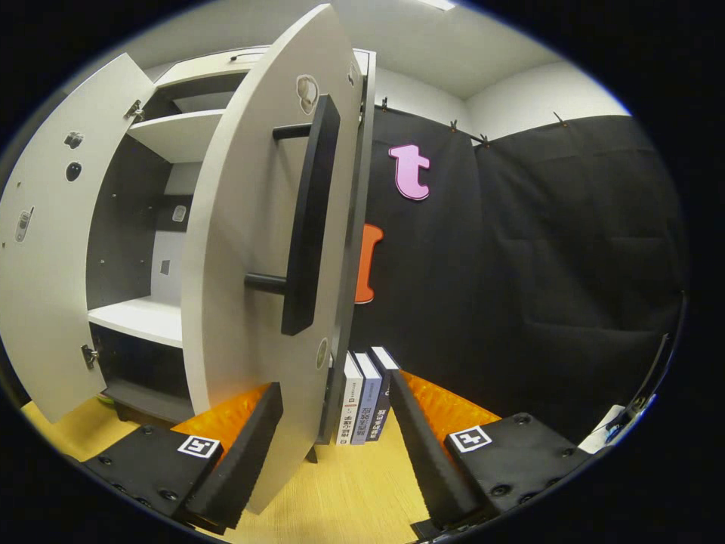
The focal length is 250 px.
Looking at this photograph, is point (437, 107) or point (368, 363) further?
point (437, 107)

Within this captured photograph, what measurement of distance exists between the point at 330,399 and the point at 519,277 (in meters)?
0.878

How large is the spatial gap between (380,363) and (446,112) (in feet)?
5.327

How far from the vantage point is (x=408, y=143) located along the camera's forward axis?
905 mm

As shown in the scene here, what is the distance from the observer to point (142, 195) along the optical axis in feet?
1.260

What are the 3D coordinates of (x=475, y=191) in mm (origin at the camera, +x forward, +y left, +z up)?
(986, -538, 421)

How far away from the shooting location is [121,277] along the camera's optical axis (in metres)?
0.348

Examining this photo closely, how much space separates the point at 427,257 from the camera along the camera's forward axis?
906 mm

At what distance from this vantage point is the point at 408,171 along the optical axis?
2.941 ft

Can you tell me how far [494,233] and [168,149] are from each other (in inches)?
48.23

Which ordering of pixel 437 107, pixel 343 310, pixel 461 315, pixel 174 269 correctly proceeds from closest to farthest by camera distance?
1. pixel 343 310
2. pixel 174 269
3. pixel 461 315
4. pixel 437 107

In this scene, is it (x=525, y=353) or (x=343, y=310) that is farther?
(x=525, y=353)

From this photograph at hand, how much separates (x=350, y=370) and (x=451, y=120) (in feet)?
5.170

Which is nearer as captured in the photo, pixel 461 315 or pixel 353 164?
pixel 353 164

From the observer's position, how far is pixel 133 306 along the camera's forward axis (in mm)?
360

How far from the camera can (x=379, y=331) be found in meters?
0.844

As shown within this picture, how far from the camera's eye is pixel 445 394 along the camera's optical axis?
0.105 m

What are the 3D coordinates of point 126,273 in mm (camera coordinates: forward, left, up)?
(370, 559, 0)

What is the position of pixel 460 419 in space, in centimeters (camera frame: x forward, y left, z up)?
(8.0, -4.5, -7.1)

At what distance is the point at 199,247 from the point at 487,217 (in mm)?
1146

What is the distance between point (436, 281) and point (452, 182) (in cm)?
50.2

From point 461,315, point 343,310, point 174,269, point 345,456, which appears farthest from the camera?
point 461,315

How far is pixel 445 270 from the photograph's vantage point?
0.926m
